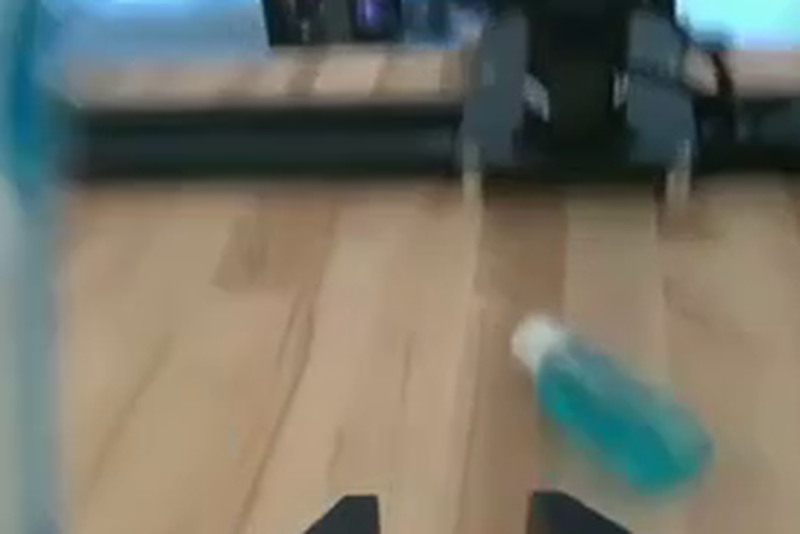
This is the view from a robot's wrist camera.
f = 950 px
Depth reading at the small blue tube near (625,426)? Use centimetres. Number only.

34.3

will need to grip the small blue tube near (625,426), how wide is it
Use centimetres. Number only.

3.3

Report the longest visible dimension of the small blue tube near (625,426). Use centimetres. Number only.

9.1

